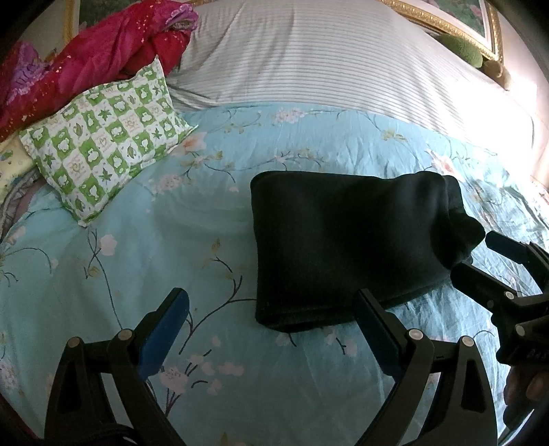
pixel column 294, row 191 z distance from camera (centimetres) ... 19.1
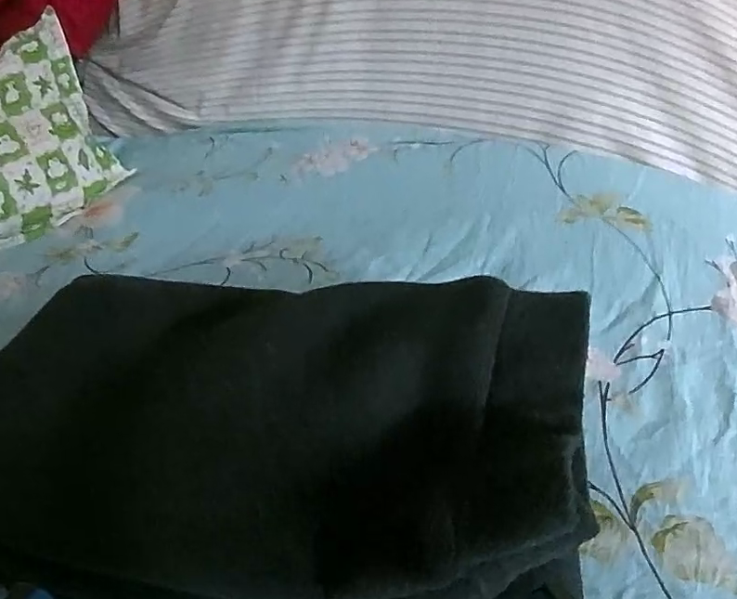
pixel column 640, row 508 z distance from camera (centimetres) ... 20.0
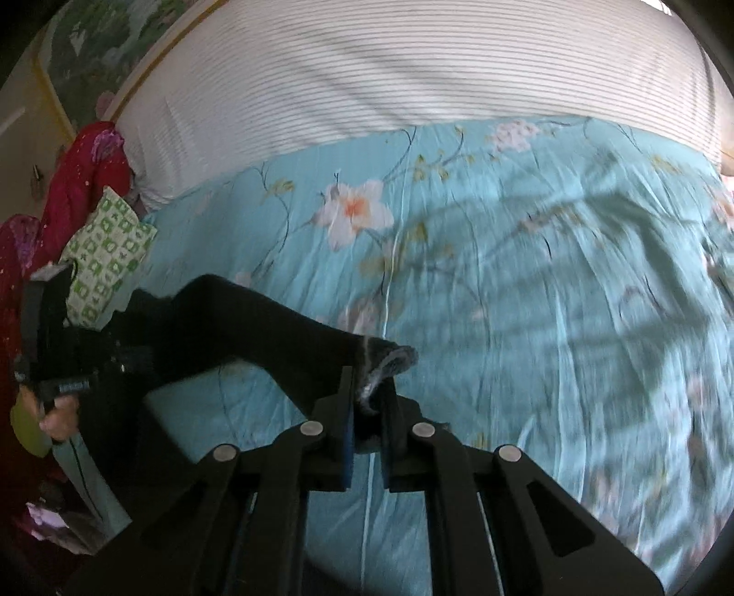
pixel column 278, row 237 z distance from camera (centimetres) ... 36.3
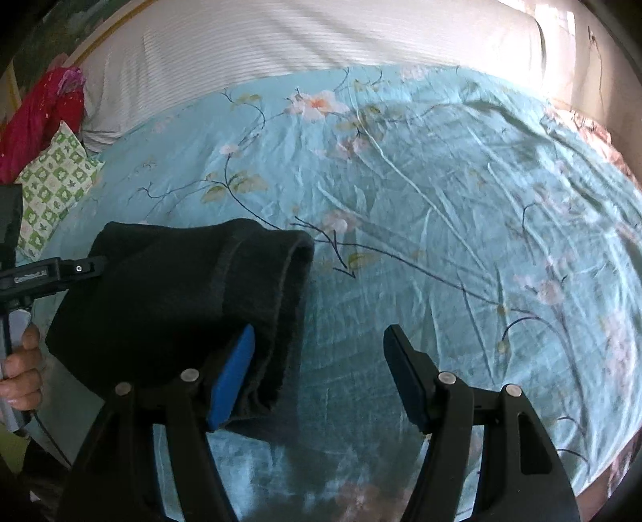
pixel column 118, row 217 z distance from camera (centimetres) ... 28.4
